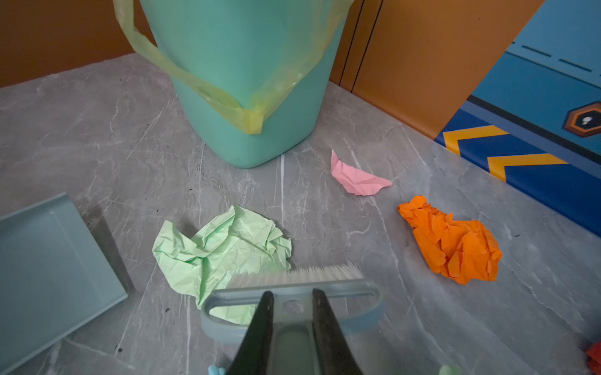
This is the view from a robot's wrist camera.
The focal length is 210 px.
[request] At what distance from the camera does the spot at (249, 23) appear? No need to be exact.
[reply] 16 cm.
[request] between the spot at (459, 313) and the spot at (445, 88) which is further from camera
[reply] The spot at (445, 88).
[request] closer one? the spot at (120, 258) / the spot at (371, 211)
[reply] The spot at (120, 258).
[request] How far off is the spot at (120, 258) from the spot at (249, 23)? No need to be exact.
[reply] 25 cm.
[request] What is the depth value of the spot at (286, 119)? No need to be exact.
[reply] 27 cm.
[request] Under 20 cm from the camera, the spot at (205, 172)?
[reply] Nope.
